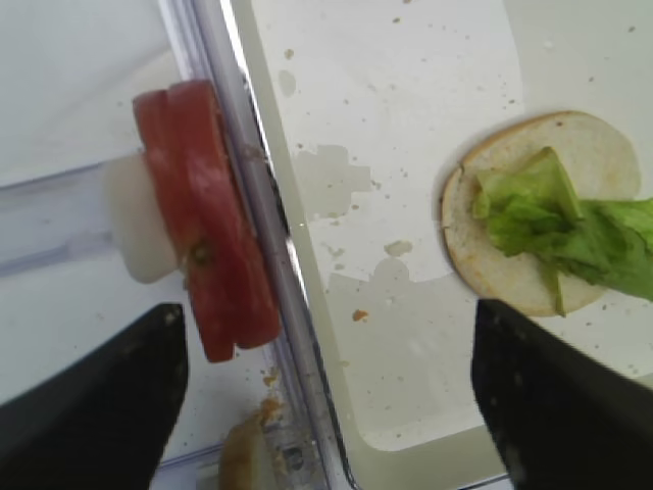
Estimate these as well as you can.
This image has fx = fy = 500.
Query: If a conveyor moved the lettuce sideways until it reached the gripper, would it carry the lettuce right or left in the camera image?
Result: left
Query: Swiping the lettuce away from the gripper: left or right, from the camera's view?
Result: right
